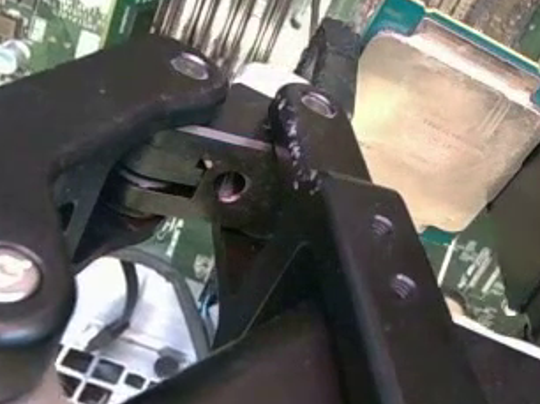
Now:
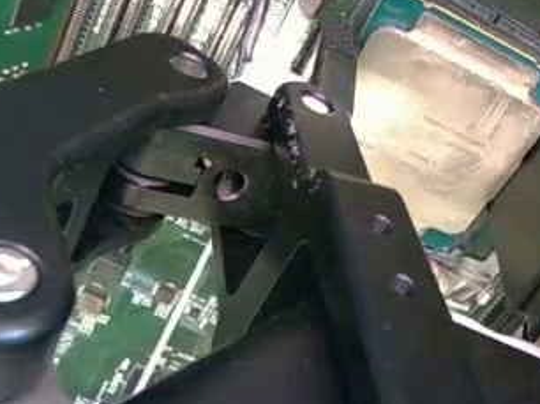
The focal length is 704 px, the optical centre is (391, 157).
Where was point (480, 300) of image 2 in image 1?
hidden
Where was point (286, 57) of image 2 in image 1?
out of view
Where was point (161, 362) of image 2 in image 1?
hidden
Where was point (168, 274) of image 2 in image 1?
hidden
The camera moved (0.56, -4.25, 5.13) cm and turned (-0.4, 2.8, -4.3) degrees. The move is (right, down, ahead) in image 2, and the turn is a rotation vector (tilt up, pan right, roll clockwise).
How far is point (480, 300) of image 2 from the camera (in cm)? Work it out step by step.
Same point in image 1: hidden, so can't triangulate
Depth ≈ 18.1 cm
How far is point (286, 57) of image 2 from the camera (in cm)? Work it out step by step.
Same point in image 1: out of view, so can't triangulate
Depth ≈ 15.1 cm
